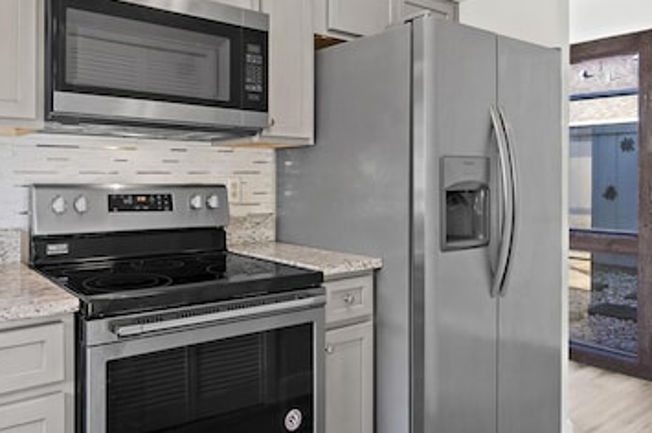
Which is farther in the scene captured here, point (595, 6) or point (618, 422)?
point (595, 6)

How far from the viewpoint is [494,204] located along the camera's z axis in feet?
7.60

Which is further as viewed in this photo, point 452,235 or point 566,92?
point 566,92

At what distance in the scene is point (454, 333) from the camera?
219cm

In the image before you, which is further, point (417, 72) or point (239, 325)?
point (417, 72)

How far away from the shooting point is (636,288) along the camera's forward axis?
13.3 ft

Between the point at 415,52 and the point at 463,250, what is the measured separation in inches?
29.1

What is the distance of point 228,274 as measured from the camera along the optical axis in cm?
182

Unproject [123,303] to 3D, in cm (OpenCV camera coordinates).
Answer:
(-52, 23, 142)

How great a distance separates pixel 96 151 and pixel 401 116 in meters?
1.15

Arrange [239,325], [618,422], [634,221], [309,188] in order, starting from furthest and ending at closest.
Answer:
[634,221] > [618,422] > [309,188] > [239,325]

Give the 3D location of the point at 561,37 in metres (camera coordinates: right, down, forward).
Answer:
(1.07, -0.84, 2.83)

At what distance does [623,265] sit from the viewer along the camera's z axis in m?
4.12

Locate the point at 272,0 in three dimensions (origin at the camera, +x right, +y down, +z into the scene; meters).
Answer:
(-0.21, -0.86, 2.20)

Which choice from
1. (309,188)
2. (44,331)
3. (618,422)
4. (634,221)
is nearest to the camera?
(44,331)

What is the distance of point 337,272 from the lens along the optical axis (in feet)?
6.75

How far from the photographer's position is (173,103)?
6.08 ft

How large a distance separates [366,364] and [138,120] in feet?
4.02

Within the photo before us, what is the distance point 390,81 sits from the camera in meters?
2.15

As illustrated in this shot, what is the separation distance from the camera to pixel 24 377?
1.32 metres

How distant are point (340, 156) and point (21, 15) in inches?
51.3

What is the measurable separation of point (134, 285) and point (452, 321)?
1.17 meters

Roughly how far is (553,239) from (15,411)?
2.24m
